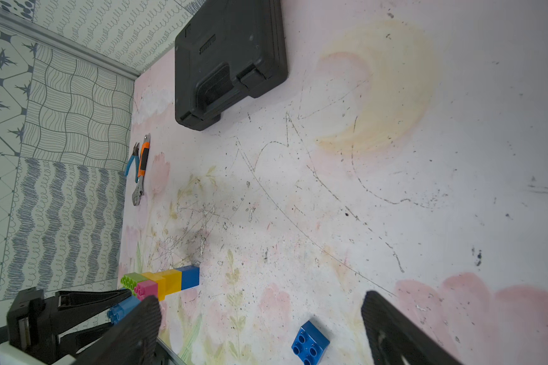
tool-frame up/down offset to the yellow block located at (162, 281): down 20 cm
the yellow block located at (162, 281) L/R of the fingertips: left
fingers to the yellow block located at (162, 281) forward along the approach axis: 18 cm
